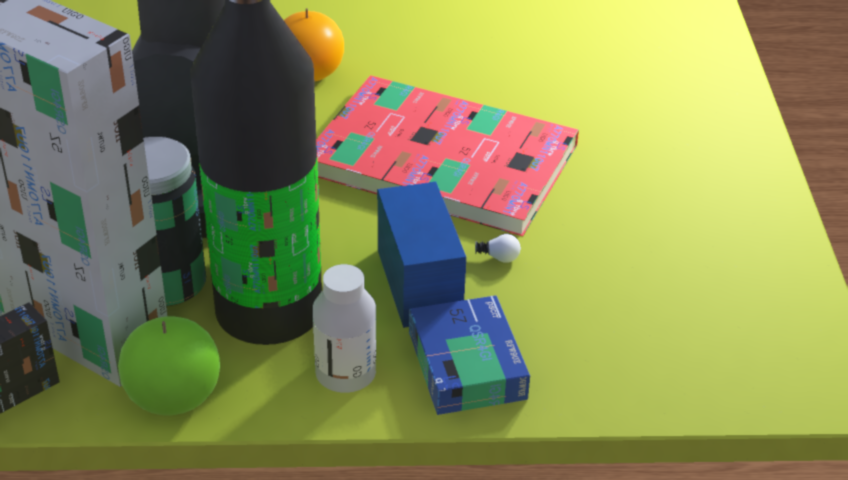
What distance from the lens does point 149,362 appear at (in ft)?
3.389

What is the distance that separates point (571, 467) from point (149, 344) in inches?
46.93

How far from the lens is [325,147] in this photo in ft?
4.289

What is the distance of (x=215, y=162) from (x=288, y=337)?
0.580 feet

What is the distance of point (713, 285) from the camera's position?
1201mm

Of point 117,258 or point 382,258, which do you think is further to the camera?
point 382,258

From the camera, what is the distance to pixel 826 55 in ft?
9.848

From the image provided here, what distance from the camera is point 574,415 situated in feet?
3.558

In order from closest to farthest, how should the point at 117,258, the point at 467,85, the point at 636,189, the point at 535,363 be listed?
the point at 117,258, the point at 535,363, the point at 636,189, the point at 467,85

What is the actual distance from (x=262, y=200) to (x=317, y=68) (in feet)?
1.224

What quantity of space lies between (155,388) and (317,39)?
18.39 inches

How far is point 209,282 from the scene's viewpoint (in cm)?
119.2

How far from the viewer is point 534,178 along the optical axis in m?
1.278

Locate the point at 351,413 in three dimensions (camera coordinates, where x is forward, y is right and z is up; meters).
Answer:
(1.082, -0.055, -0.132)

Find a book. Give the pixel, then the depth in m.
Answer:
(447,148), 1.310 m

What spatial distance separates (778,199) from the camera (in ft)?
4.238

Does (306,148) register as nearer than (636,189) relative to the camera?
Yes

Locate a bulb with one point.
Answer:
[500, 248]

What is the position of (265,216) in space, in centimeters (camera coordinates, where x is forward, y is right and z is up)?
(105.1, -11.7, 1.7)
